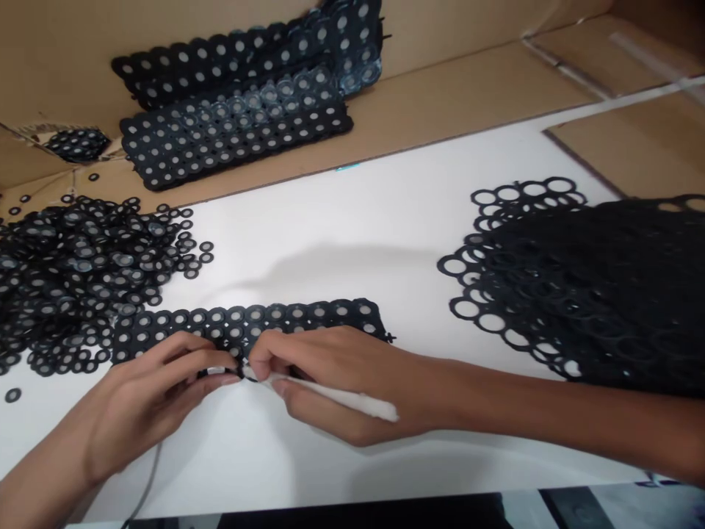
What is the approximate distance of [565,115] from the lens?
353 mm

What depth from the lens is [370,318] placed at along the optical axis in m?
0.25

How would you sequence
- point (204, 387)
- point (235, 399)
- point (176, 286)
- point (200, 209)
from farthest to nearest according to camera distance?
point (200, 209) → point (176, 286) → point (235, 399) → point (204, 387)

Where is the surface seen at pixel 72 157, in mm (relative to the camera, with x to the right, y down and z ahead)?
(-443, -235, 261)

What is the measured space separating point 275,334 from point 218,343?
0.344 feet

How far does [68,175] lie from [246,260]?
15.42 inches

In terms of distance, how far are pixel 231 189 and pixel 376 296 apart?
25.9 cm

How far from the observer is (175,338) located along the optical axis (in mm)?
168

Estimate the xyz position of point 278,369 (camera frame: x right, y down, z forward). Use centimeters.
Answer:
(-6.0, 11.6, 18.5)

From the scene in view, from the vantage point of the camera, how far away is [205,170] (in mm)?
272

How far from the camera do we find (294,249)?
26.7 centimetres

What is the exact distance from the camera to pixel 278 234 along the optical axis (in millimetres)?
272

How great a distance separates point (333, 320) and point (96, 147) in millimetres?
514

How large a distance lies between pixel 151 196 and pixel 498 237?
432mm

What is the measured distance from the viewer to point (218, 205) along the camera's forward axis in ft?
0.91

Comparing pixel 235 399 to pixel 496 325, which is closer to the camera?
pixel 235 399

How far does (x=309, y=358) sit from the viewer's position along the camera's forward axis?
15.6cm

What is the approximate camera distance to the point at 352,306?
0.25 meters

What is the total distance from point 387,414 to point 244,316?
16.2 cm

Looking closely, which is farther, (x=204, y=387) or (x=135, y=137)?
(x=135, y=137)

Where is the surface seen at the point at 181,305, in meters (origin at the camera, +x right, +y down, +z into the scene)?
(-0.195, 0.064, 0.227)

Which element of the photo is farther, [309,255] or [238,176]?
[238,176]

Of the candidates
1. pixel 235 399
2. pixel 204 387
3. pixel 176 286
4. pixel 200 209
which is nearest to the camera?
pixel 204 387
